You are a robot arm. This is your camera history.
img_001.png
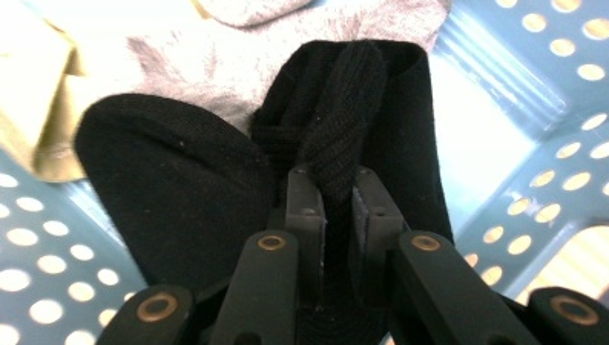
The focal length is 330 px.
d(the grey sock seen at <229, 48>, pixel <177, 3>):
4 centimeters
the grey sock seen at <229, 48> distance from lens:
14 centimeters
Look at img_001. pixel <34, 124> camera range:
14 centimeters
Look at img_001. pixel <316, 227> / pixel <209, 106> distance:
7 centimeters
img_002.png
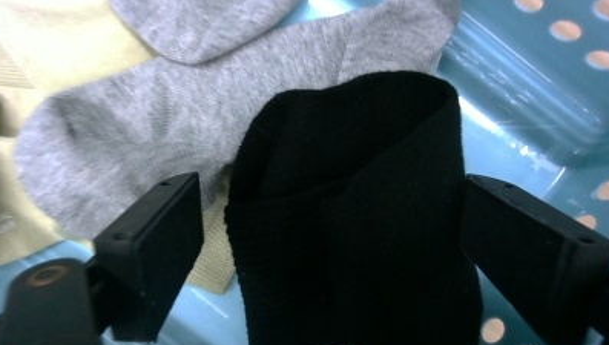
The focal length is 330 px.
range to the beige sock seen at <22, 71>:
12 centimeters
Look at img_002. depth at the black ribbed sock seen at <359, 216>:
7 centimeters
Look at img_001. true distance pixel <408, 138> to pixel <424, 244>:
5 centimeters
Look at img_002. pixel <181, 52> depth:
11 centimeters
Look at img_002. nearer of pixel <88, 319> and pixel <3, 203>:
Pixel <88, 319>
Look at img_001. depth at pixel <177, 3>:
15 centimeters
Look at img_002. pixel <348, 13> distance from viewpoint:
12 centimeters
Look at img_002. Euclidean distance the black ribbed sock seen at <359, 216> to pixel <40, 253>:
13 centimeters
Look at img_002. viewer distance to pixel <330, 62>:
12 centimeters
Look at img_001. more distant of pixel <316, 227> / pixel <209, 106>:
Pixel <209, 106>
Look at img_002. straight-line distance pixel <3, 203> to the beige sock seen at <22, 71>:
5 centimeters
